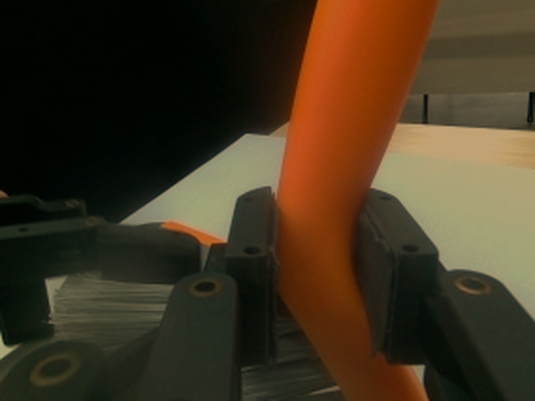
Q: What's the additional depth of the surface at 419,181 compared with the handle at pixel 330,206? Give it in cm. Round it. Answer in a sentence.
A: Seen from the camera, the surface at 419,181 lies further off than the handle at pixel 330,206 by about 29 centimetres.
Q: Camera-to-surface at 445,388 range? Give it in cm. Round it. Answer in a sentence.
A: The z-distance from the camera to the surface at 445,388 is 7 centimetres.
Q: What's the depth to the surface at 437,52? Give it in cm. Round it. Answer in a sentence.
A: Along the camera's viewing axis, the surface at 437,52 is 138 centimetres out.
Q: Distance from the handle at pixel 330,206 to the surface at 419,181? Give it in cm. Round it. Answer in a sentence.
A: distance from the surface at 419,181 to the handle at pixel 330,206 is roughly 32 centimetres
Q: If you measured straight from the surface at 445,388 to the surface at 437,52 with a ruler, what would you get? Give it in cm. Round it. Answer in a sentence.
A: The distance from the surface at 445,388 to the surface at 437,52 is 152 centimetres.
